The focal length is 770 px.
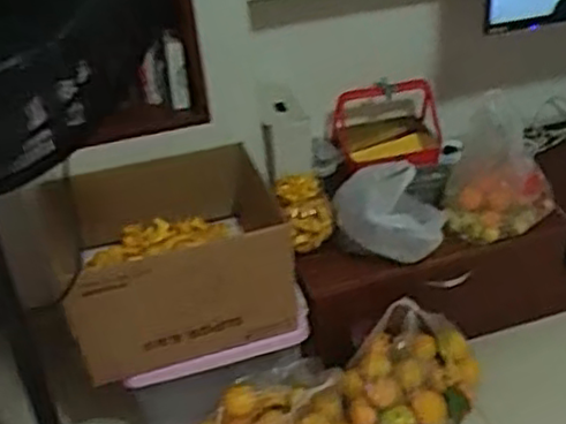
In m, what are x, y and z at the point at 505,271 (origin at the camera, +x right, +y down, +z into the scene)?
(0.501, 0.133, 1.685)

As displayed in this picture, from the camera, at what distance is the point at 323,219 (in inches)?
63.74

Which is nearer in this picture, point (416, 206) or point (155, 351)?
point (155, 351)

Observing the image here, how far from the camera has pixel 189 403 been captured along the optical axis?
1.578 m

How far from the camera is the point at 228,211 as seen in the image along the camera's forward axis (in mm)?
1676

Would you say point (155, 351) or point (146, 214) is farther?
point (146, 214)

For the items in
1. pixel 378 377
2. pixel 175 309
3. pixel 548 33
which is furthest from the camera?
pixel 548 33

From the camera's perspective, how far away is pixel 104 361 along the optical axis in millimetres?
1428

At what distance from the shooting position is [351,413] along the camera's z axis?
1560 mm

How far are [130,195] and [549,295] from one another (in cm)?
100.1

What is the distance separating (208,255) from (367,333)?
1.394 ft

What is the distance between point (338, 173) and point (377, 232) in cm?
31.3

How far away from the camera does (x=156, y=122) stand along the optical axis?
1.574m

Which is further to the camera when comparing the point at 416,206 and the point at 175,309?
the point at 416,206

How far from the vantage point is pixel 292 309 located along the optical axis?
1.465 meters

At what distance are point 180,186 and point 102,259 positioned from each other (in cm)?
21.9

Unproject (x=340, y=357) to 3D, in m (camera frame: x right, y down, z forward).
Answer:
(0.123, 0.311, 1.612)

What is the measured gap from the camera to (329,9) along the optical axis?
1.668 meters

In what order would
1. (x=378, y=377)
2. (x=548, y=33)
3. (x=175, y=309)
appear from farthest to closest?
1. (x=548, y=33)
2. (x=378, y=377)
3. (x=175, y=309)

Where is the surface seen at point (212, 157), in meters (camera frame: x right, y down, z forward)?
(-0.144, -0.112, 1.650)

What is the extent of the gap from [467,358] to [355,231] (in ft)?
1.182

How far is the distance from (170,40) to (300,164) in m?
0.388

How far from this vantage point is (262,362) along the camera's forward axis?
1526mm
